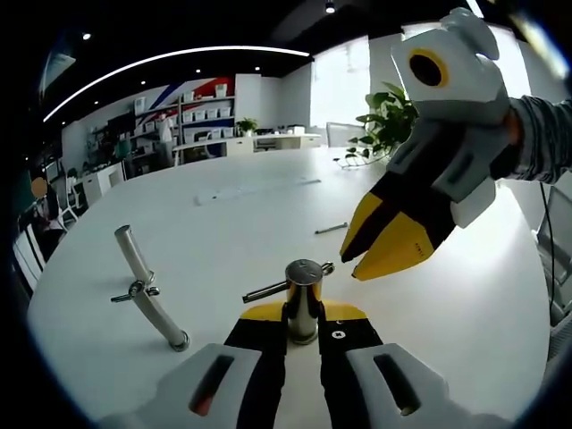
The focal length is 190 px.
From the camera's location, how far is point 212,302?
0.142 metres

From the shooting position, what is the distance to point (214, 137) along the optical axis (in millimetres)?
4259

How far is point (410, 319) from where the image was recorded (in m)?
0.122

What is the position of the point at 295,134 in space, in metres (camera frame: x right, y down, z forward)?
(-0.052, -1.506, 3.151)

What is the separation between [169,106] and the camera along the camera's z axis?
136.40 inches

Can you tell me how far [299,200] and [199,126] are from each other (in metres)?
5.170

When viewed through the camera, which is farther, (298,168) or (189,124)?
(189,124)

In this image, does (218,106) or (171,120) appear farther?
(218,106)

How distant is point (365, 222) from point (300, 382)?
4.35 inches

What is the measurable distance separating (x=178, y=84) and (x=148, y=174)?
17.093ft

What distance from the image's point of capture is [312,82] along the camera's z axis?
3566mm

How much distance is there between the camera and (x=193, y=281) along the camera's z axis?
161mm

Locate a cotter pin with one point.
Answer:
(273,288)

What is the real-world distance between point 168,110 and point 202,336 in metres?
5.737

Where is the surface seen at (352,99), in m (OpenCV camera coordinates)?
(0.968, -2.130, 2.805)

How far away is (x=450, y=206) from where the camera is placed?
75 millimetres

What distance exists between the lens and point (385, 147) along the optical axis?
0.590 m

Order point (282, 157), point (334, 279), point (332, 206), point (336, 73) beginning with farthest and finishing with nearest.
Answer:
point (336, 73) → point (282, 157) → point (332, 206) → point (334, 279)
